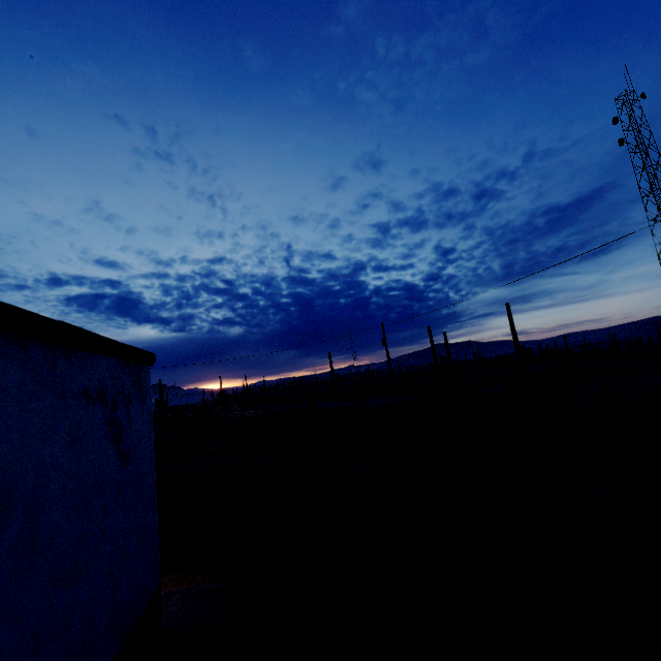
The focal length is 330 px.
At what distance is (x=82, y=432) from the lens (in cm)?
419

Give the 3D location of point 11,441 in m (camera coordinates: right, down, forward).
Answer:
(-2.97, 1.03, 3.08)

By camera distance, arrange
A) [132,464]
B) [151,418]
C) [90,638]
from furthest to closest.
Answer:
[151,418]
[132,464]
[90,638]

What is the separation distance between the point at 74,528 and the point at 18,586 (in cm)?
89

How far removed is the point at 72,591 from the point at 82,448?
4.98 feet

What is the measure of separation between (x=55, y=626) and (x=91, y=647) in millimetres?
902

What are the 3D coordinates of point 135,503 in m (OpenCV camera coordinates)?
(-3.22, 2.86, 5.46)

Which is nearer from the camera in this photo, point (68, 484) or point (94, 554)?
point (68, 484)

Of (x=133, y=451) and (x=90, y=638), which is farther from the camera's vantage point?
(x=133, y=451)

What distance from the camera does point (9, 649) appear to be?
2.82 metres

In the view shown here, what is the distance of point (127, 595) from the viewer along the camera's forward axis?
487cm

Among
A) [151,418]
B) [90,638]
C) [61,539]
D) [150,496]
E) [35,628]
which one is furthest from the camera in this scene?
[151,418]

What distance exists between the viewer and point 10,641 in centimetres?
283

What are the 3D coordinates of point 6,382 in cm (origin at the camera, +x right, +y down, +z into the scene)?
(-303, 49, 310)

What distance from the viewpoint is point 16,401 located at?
3184 mm

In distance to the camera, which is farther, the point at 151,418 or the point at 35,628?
the point at 151,418

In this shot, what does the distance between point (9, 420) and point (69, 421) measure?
93cm

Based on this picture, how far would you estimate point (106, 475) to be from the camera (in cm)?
466

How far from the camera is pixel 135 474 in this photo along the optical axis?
558 centimetres

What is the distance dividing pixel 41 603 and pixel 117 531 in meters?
1.60

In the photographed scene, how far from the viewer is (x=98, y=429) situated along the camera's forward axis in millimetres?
4586

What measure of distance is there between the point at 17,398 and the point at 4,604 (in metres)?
1.74

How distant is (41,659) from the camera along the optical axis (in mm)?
3146
